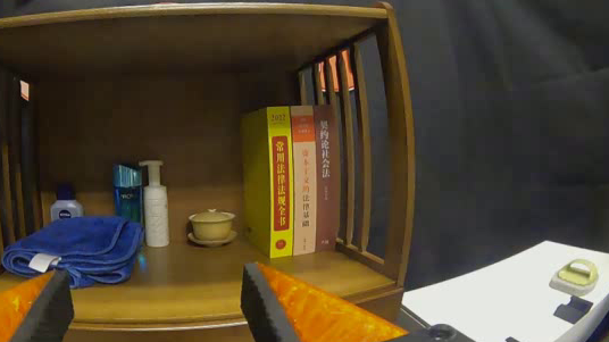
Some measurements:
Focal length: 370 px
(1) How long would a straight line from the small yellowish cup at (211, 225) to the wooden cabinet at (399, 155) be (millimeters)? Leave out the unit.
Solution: 357
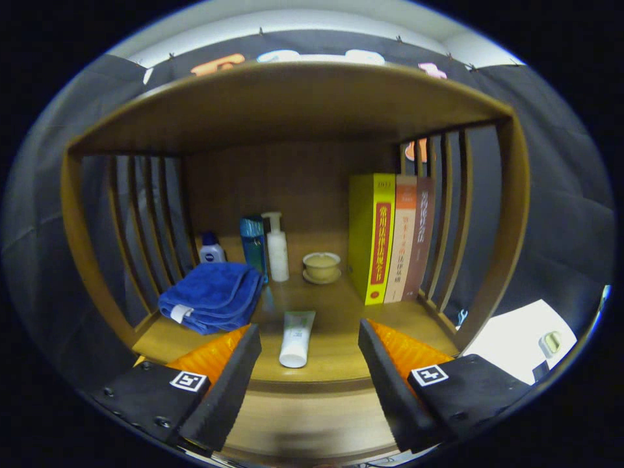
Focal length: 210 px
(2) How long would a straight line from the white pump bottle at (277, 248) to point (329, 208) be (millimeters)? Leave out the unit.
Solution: 167
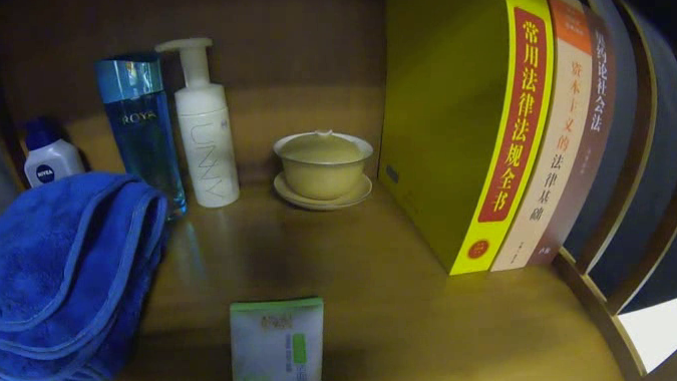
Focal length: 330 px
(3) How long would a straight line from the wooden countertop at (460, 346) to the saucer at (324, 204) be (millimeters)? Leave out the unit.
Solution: 175
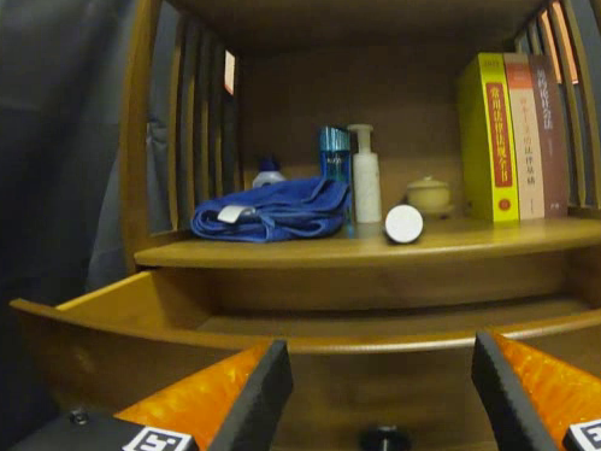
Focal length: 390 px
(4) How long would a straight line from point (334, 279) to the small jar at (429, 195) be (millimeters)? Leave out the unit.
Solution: 225
